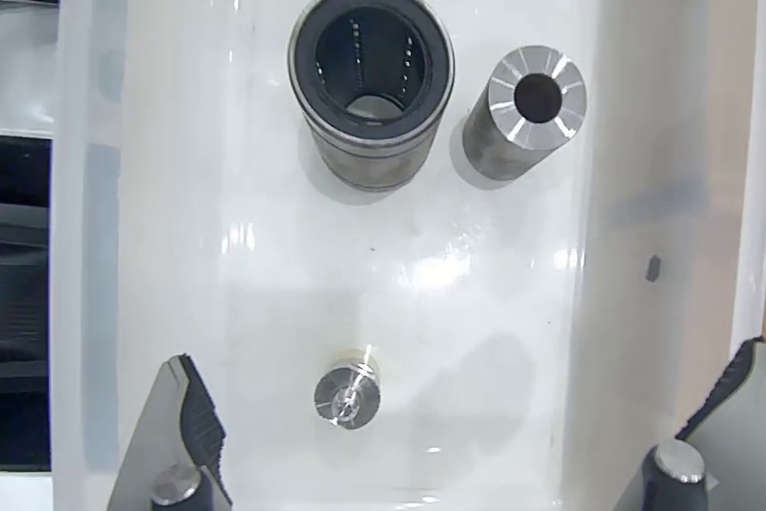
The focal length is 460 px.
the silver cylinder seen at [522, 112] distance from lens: 174 mm
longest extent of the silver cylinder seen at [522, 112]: 57 mm
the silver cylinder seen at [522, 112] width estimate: 37 mm
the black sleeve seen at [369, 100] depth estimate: 196 mm
